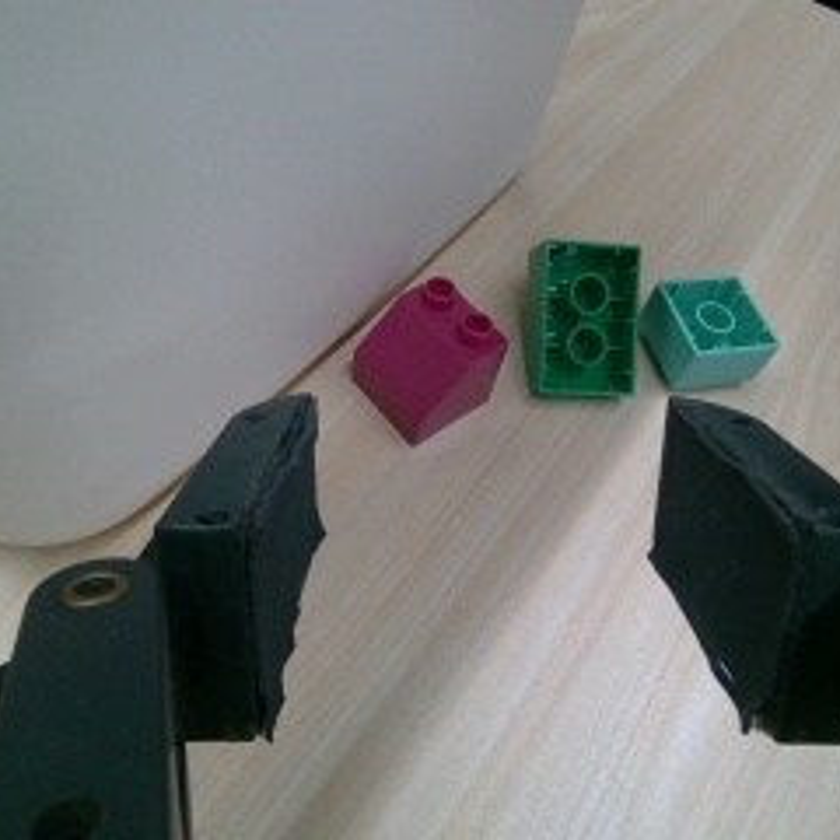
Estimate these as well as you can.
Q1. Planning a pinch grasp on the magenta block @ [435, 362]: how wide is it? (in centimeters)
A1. 4.2

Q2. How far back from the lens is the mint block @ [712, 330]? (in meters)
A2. 0.244

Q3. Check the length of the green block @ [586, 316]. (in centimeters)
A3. 4.9

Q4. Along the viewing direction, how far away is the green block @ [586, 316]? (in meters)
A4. 0.242

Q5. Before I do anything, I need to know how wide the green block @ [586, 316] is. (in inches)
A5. 1.4

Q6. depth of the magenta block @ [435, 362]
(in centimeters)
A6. 21.6

